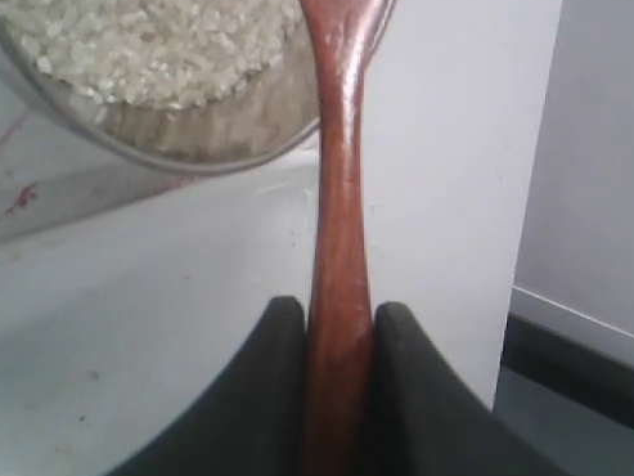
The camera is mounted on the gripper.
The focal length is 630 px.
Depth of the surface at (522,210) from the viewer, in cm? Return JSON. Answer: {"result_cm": 56.7}
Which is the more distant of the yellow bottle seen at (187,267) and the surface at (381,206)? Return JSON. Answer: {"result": null}
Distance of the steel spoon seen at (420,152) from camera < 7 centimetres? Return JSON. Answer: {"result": null}
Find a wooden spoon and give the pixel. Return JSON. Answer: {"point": [342, 165]}
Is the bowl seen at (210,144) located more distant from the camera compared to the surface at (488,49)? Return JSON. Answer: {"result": false}
